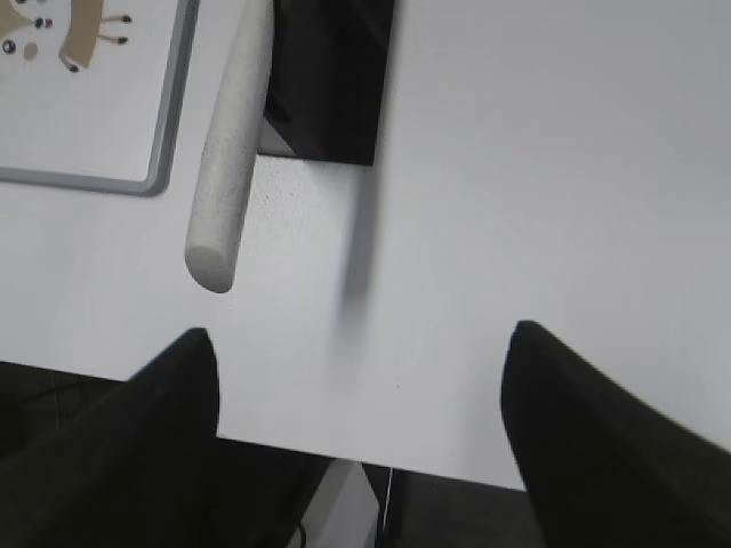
**Camera-wise, the black stand at 330,81 or the spot at pixel 553,493, which is closer?**
the spot at pixel 553,493

**Could you estimate how far the spot at pixel 493,320 is from the camera? Report lengths in cm.**
approximately 34.3 cm

**What is the depth value of the spot at pixel 549,381? Report lengths in cm.**
approximately 9.6 cm

